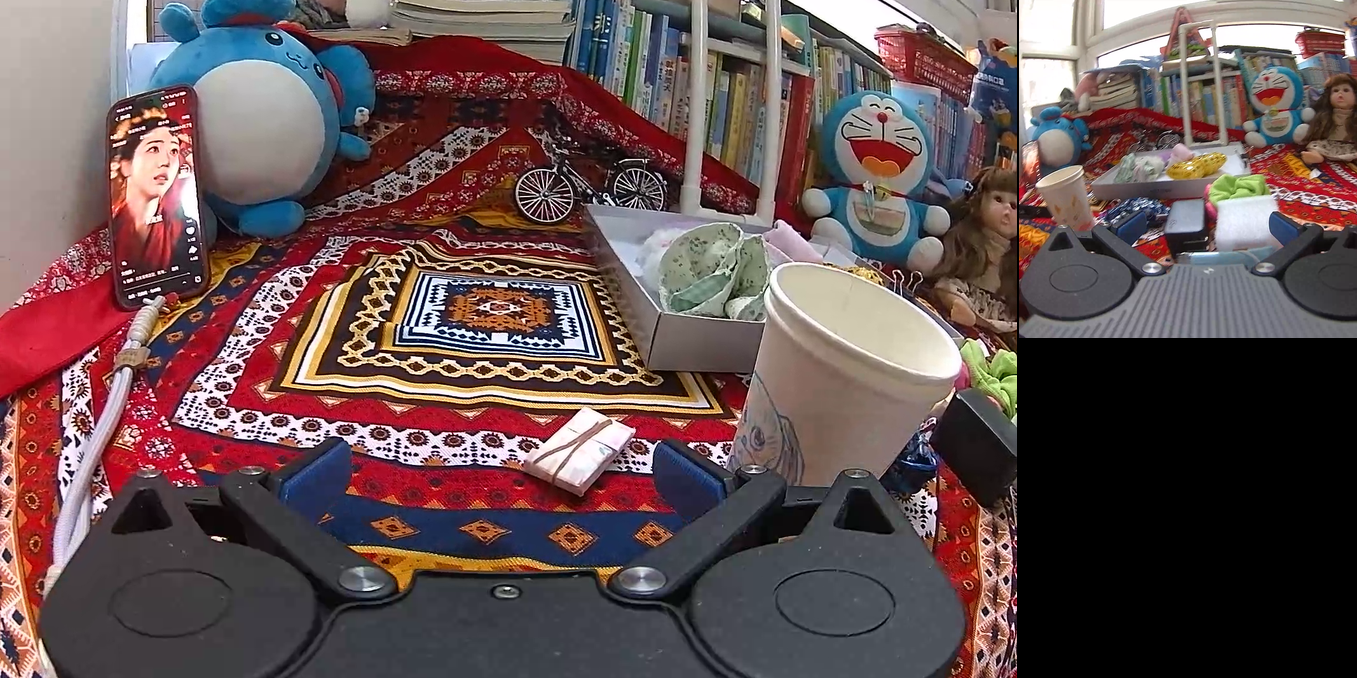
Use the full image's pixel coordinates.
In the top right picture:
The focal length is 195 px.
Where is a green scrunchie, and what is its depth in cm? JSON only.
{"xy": [1237, 187], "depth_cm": 22.7}
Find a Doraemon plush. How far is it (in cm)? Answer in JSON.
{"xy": [1277, 106], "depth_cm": 49.2}
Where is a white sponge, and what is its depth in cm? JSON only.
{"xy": [1244, 224], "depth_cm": 16.4}
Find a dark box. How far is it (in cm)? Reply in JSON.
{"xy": [1185, 221], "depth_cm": 19.4}
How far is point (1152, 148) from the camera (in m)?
0.61
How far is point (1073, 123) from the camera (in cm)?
55.7
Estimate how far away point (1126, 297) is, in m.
0.04
